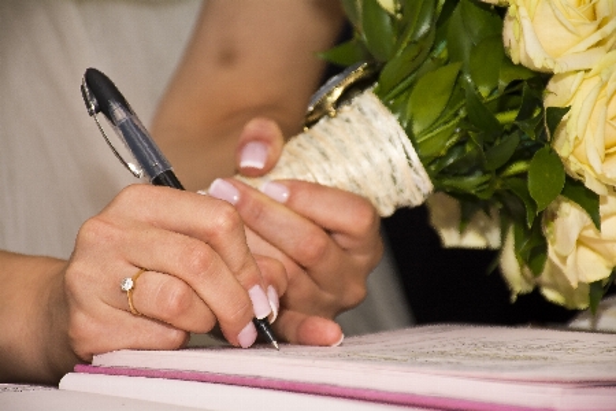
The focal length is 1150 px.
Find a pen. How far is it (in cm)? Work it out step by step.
Location: (136, 143)
Endpoints: (86, 71), (275, 345)
Size in the image = √((275 − 86)² + (345 − 71)²) = 333 px
Actual size ≈ 13.9 cm
Distance = focal length × actual size / size in the image = 1150 × 13.9 / 333 = 48.0 cm
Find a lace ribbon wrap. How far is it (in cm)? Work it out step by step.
Location: (356, 156)
Endpoints: (236, 177), (423, 167)
Size in the image = √((423 − 236)² + (177 − 167)²) = 187 px
Actual size ≈ 8.2 cm
Distance = focal length × actual size / size in the image = 1150 × 8.2 / 187 = 50.4 cm
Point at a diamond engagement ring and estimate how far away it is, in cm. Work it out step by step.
Location: (130, 288)
Endpoints: (130, 311), (140, 269)
Size in the image = √((140 − 130)² + (311 − 269)²) = 43 px
Actual size ≈ 1.7 cm
Distance = focal length × actual size / size in the image = 1150 × 1.7 / 43 = 45.5 cm
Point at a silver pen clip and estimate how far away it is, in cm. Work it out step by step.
Location: (93, 113)
Endpoints: (81, 82), (137, 177)
Size in the image = √((137 − 81)² + (177 − 82)²) = 110 px
Actual size ≈ 4.6 cm
Distance = focal length × actual size / size in the image = 1150 × 4.6 / 110 = 48.1 cm
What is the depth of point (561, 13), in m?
0.448
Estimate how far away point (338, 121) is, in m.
0.511
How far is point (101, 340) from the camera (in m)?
0.451
